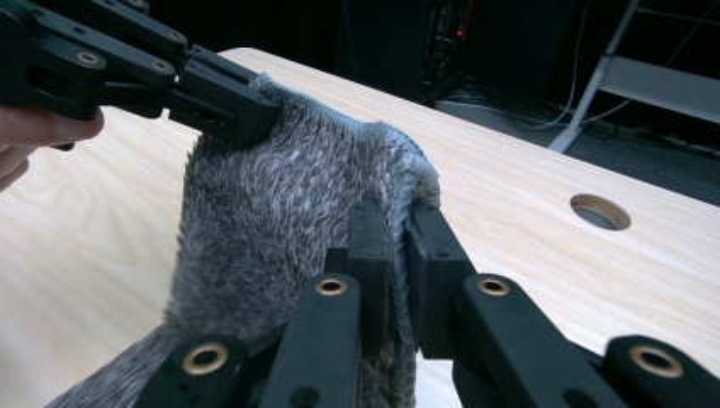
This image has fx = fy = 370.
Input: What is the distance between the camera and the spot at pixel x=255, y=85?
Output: Approx. 15.3 cm.
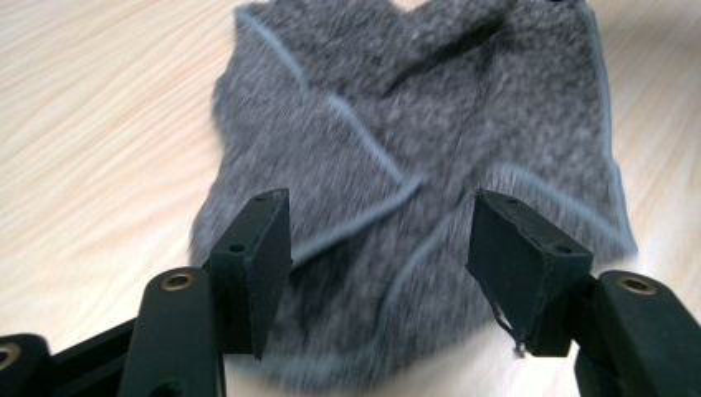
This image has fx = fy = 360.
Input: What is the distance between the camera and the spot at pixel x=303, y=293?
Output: Approx. 14.8 cm.
